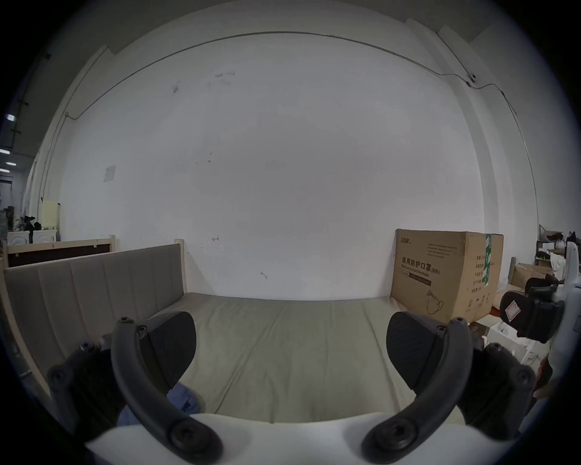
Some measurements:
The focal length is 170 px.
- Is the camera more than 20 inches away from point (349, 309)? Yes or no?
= yes
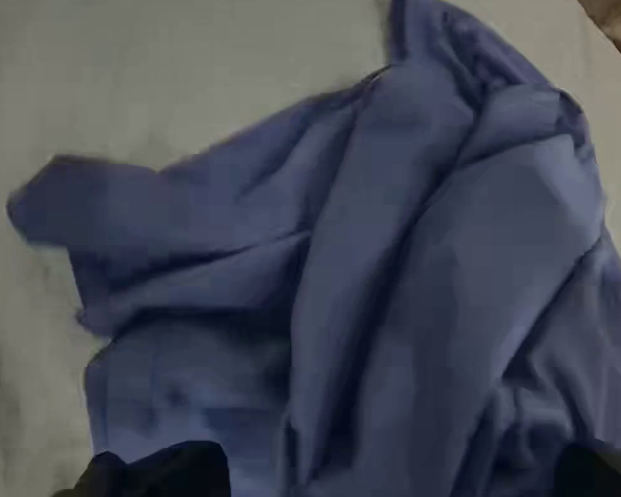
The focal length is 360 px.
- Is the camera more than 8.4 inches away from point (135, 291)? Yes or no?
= no
